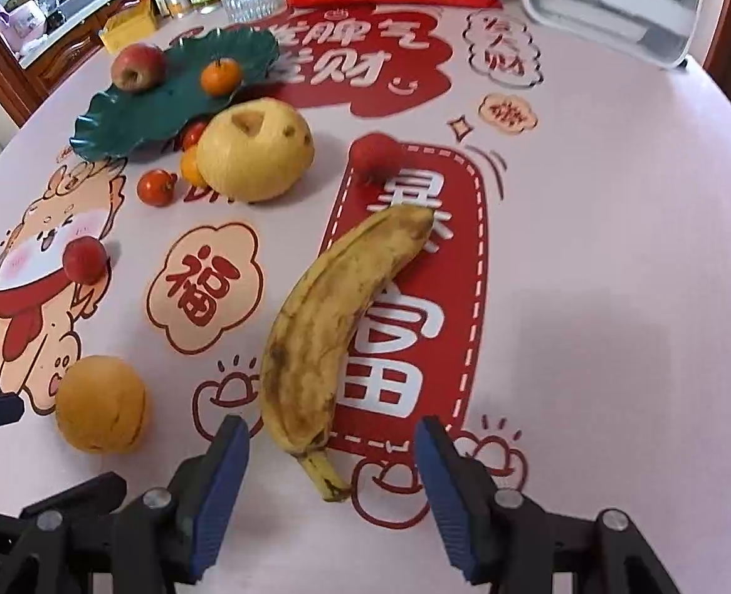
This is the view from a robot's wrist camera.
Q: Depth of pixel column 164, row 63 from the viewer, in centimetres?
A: About 33.3 centimetres.
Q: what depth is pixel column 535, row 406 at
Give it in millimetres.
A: I'd say 172 millimetres.
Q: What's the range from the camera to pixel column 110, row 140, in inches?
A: Roughly 11.8 inches from the viewpoint.
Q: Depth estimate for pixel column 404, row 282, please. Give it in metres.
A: Somewhere near 0.208 metres.
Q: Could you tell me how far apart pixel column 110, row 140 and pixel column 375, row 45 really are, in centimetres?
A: Roughly 29.2 centimetres.
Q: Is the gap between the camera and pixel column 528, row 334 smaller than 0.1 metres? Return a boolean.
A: false
